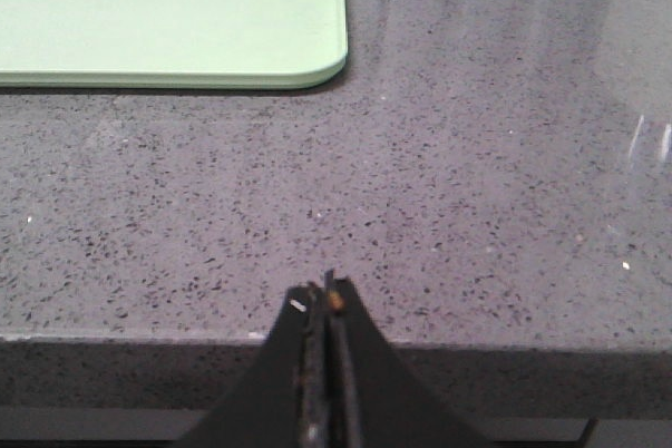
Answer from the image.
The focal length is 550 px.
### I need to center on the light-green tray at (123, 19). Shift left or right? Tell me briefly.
For alignment with the light-green tray at (123, 19), the direction of travel is left.

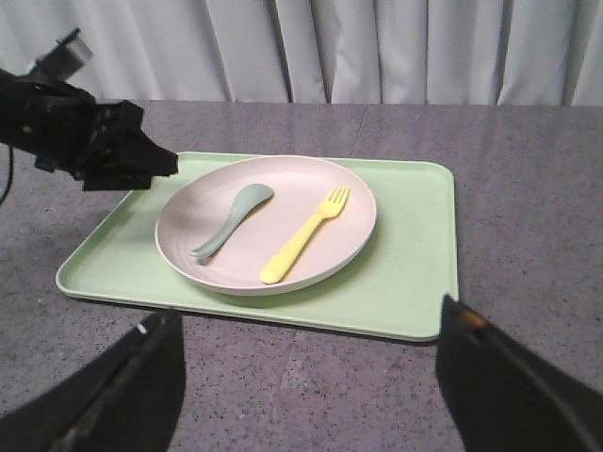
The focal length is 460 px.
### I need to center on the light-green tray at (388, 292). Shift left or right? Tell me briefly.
For alignment with the light-green tray at (388, 292), the direction of travel is right.

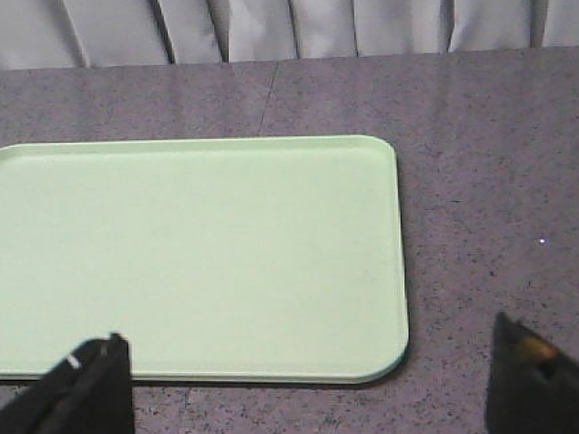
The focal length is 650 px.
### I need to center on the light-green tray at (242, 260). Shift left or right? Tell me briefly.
For alignment with the light-green tray at (242, 260), the direction of travel is left.

